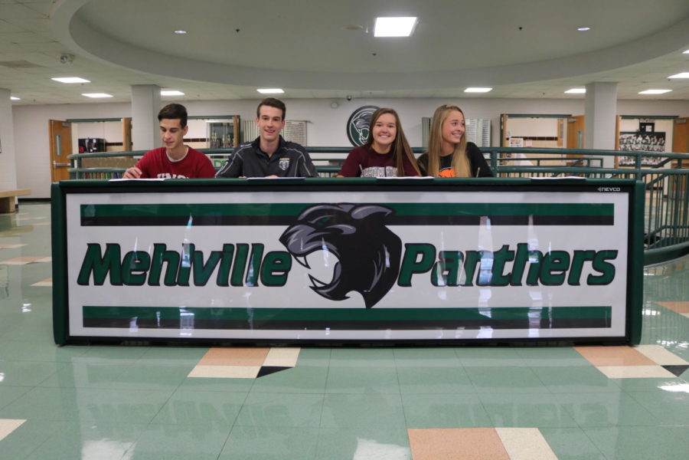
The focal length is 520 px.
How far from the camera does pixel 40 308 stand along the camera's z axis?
3805 mm

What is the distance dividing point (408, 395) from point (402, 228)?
0.91 metres

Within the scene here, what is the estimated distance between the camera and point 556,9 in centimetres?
804

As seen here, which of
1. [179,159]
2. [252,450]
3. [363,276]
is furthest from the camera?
[179,159]

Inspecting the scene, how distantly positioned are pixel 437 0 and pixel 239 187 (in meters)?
5.99

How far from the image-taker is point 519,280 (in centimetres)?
281

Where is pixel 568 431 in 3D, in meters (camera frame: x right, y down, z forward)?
(0.82, 0.74, 1.91)

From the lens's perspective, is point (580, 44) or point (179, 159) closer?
point (179, 159)

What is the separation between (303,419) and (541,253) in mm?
1588

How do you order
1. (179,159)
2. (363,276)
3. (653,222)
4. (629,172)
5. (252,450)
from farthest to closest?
(653,222) > (629,172) > (179,159) > (363,276) > (252,450)

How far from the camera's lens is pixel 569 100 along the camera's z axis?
54.8ft

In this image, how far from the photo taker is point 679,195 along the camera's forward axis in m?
5.70

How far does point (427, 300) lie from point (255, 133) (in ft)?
47.3

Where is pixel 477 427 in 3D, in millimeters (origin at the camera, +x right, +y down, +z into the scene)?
(496, 737, 1947)

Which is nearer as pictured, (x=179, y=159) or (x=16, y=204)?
(x=179, y=159)

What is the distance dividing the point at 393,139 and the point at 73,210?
6.13ft

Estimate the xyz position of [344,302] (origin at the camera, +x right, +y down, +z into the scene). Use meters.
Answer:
(0.00, 0.39, 2.80)

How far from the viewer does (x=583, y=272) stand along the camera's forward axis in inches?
111

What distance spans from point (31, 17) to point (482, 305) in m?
7.61

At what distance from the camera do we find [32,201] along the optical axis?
16.9 meters

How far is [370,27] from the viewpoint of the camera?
902 centimetres

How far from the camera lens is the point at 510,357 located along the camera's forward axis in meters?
2.69

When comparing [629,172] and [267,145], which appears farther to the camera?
[629,172]
